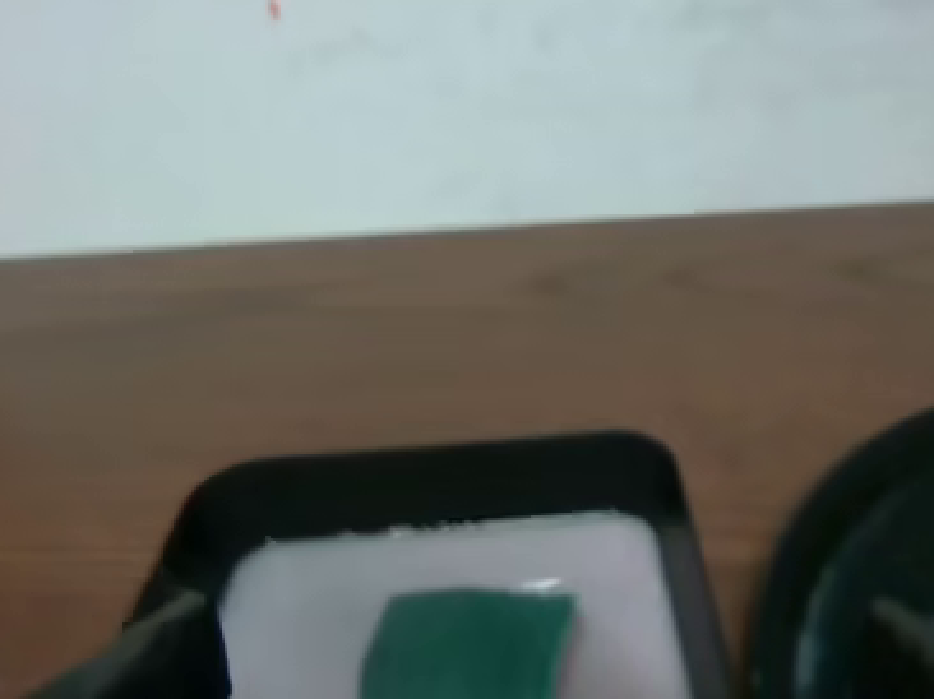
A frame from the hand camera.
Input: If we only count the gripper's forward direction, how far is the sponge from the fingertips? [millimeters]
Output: About 112 millimetres
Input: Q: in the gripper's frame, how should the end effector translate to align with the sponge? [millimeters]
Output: Left: 23 millimetres, down: 125 millimetres
